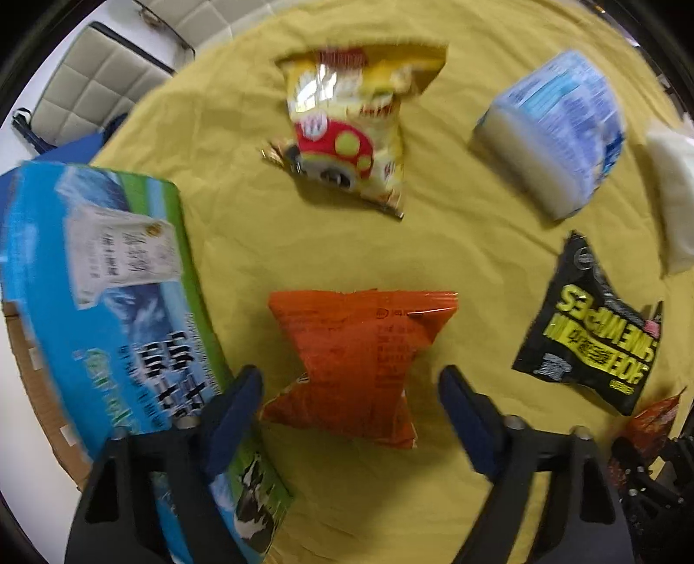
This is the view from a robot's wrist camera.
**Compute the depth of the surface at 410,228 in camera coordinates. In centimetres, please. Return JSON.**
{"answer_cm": 12.1}

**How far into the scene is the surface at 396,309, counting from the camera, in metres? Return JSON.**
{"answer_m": 0.095}

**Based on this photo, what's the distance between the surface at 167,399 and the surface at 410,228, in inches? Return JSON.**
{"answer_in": 5.7}

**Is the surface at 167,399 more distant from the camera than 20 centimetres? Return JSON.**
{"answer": false}

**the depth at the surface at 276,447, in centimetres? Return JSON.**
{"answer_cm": 15.2}

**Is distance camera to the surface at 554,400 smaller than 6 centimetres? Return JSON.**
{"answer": false}

